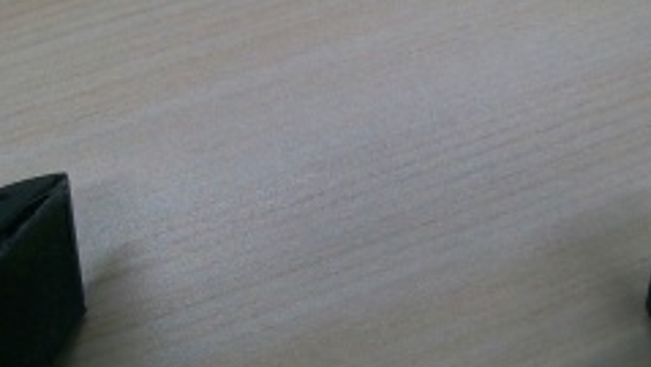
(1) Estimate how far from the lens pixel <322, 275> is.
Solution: 10.2 centimeters
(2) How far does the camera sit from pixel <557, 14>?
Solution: 12.6 centimeters
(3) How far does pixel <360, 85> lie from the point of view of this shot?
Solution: 11.8 centimeters
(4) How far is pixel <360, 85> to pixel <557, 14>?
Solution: 4.6 centimeters
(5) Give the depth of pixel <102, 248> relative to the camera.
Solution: 10.3 centimeters
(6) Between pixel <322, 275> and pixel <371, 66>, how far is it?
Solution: 4.4 centimeters
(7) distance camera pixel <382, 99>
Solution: 11.7 centimeters
